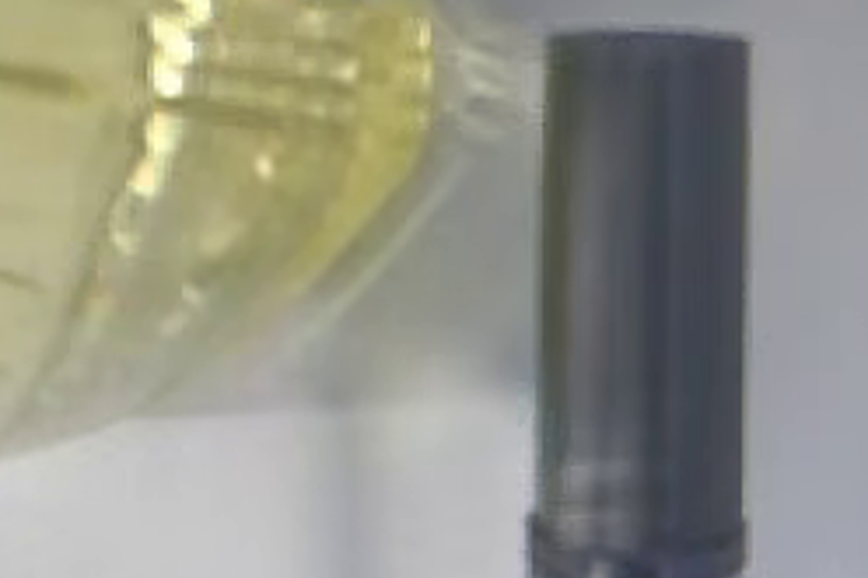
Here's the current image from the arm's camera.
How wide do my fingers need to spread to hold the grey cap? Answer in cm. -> 1.2 centimetres or so.
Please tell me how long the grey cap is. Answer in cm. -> 3.1 centimetres end to end.
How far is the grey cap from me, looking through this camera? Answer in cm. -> The depth is 10.2 centimetres.
